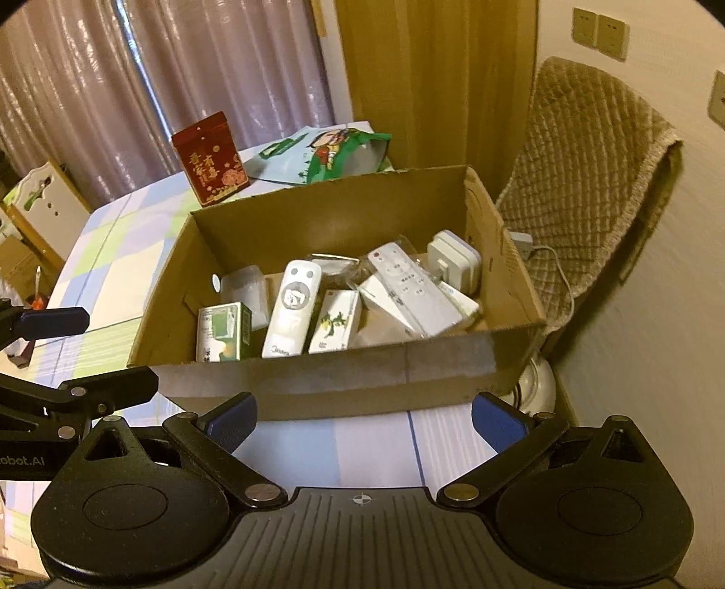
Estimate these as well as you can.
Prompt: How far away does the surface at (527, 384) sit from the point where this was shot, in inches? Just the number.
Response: 17.5

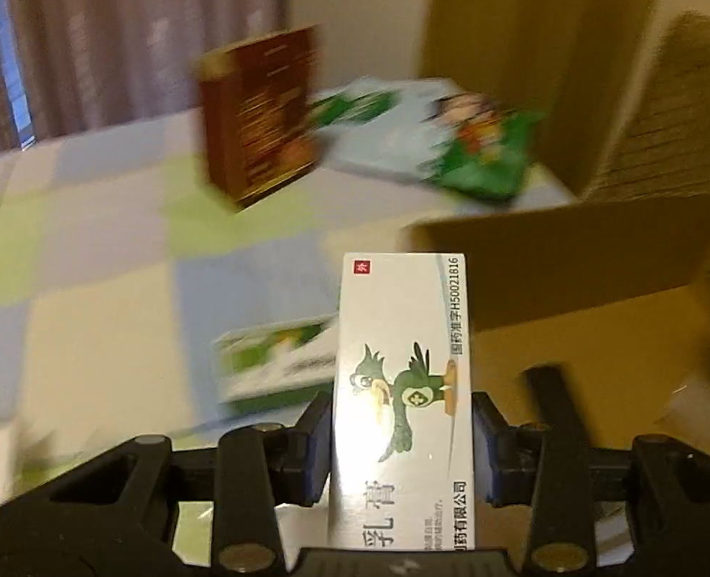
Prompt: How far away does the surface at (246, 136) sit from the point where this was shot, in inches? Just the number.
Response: 18.8

